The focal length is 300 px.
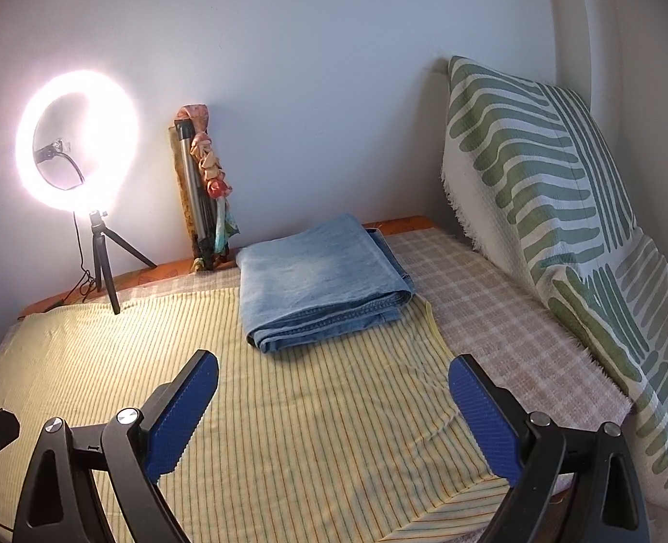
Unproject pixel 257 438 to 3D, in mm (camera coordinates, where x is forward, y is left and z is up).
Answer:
(285, 83, -180)

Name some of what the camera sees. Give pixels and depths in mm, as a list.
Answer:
- checked sheet [499, 315]: 430 mm
- green-patterned pillow [547, 170]: 490 mm

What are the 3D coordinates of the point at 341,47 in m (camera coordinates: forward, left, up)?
(0.478, -0.015, 0.443)

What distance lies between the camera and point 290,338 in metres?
0.386

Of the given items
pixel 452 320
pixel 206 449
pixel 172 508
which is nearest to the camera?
pixel 172 508

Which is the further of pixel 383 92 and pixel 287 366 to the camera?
pixel 383 92

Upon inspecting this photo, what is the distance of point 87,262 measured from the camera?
0.525 m

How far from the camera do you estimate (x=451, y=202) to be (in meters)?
0.637

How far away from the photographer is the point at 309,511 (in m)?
0.216

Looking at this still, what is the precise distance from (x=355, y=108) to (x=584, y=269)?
1.963 ft

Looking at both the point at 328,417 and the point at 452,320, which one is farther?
the point at 452,320

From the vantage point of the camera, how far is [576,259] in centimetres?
46.8

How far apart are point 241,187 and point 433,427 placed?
1.781 ft

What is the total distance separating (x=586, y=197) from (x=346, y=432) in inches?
29.21

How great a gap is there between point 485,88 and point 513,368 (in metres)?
0.544

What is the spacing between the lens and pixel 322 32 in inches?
17.76

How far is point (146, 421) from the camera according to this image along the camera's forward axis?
68 millimetres

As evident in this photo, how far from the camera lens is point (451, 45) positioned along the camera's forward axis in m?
0.522
